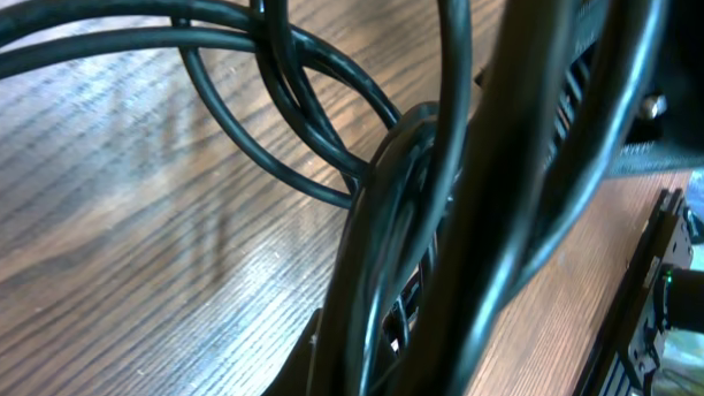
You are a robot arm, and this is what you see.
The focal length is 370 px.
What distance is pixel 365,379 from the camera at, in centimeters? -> 6.0
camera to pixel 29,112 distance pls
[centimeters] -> 12.9
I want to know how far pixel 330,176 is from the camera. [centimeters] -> 19.8
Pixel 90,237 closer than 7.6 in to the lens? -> Yes.
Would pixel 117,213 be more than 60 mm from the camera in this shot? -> Yes.
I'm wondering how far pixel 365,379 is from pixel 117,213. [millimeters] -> 127
